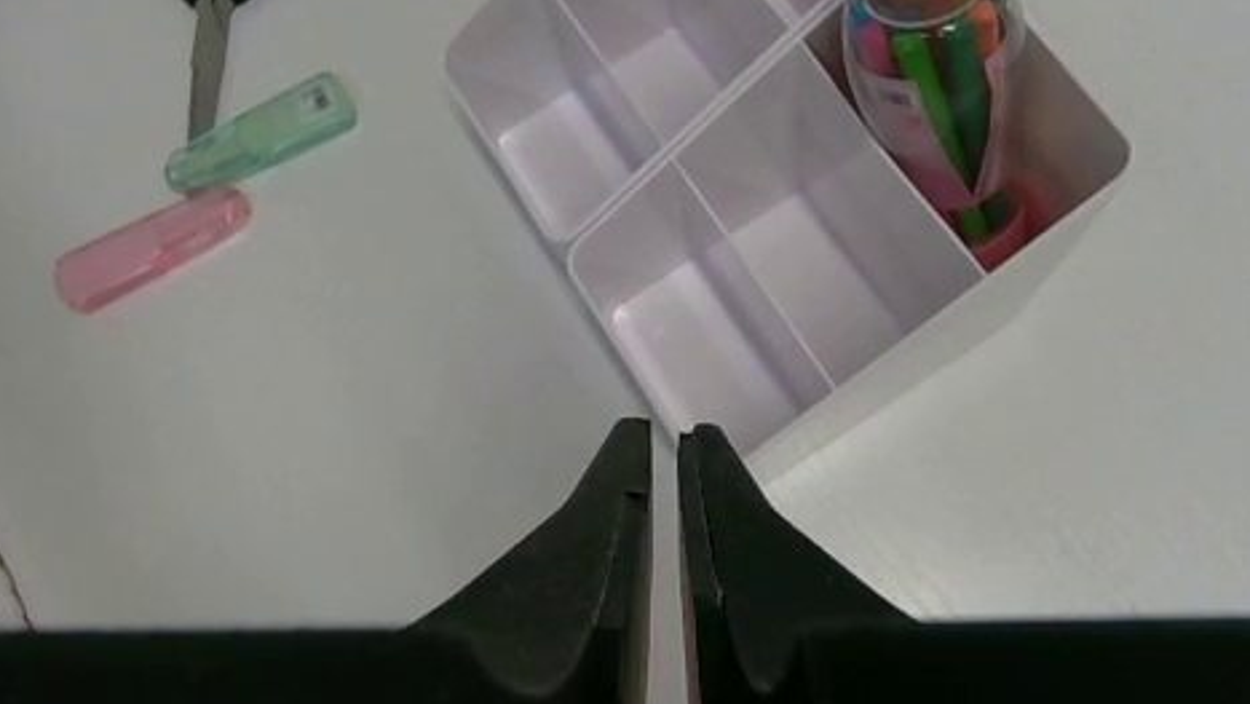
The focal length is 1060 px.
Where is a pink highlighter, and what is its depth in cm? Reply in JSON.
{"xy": [143, 250], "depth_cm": 44.6}
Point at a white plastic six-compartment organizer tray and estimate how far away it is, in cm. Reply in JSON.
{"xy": [649, 81], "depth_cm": 45.1}
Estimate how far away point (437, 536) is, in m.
0.403
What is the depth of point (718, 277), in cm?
41.9
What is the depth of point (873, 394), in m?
0.356
